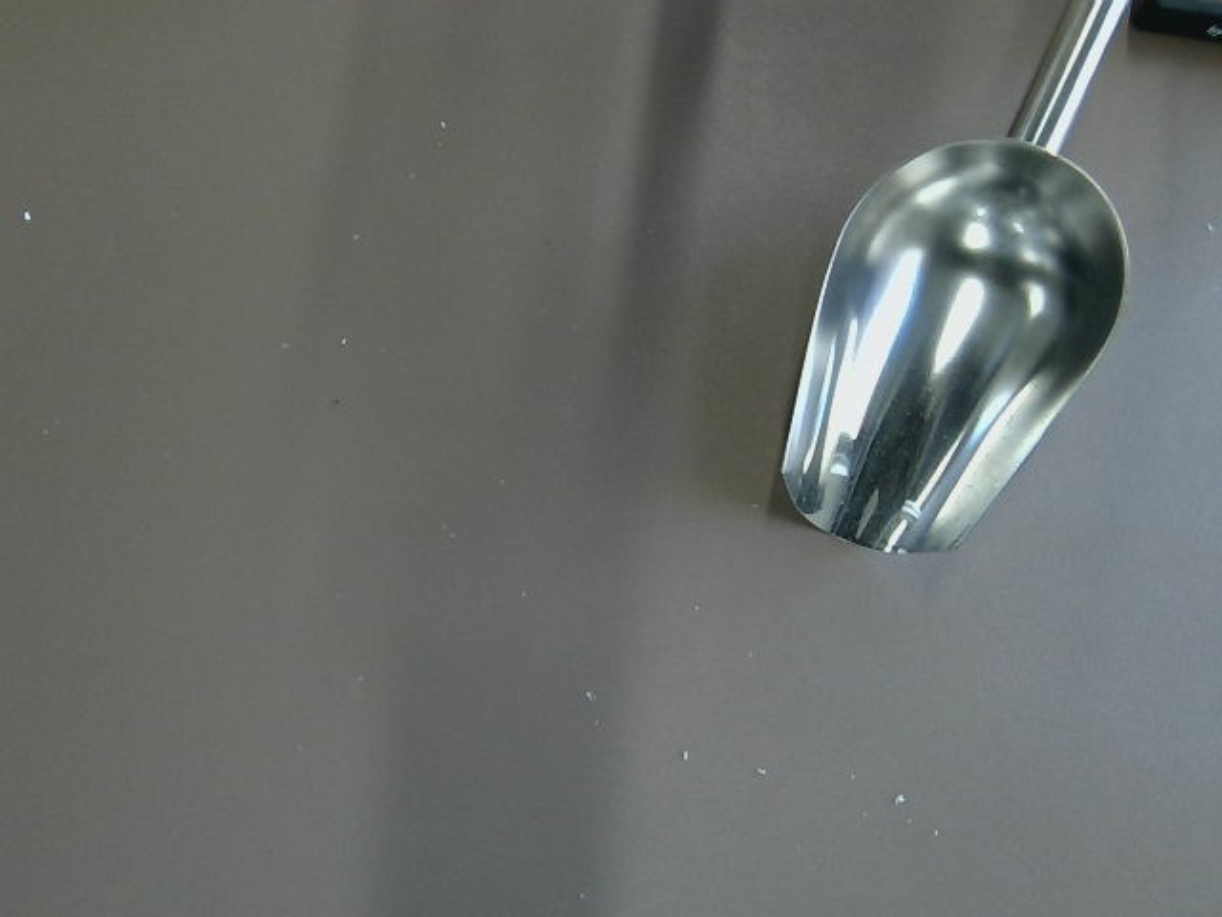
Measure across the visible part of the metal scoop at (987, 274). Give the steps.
Real size ~ 9.4 cm
Endpoints: (867, 194), (1099, 349)
Apparent size = sqrt((1099 - 867)**2 + (349 - 194)**2) = 279 px
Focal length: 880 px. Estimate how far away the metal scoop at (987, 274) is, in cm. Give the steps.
Depth = focal length * real size / apparent size = 880 * 9.4 / 279 = 29.6 cm
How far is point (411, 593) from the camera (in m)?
0.344
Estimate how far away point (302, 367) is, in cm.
35.1
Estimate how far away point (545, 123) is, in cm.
35.0
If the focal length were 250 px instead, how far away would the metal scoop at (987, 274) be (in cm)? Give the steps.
Depth = focal length * real size / apparent size = 250 * 9.4 / 279 = 8.4 cm
